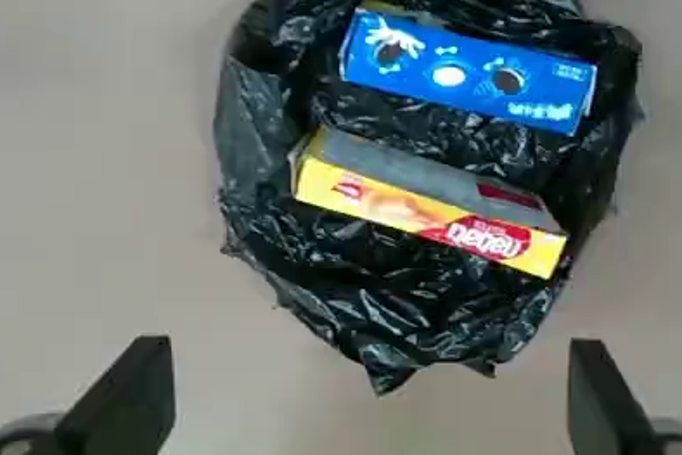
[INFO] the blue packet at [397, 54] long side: 7.1 inches.
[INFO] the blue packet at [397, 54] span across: 2.0 inches.
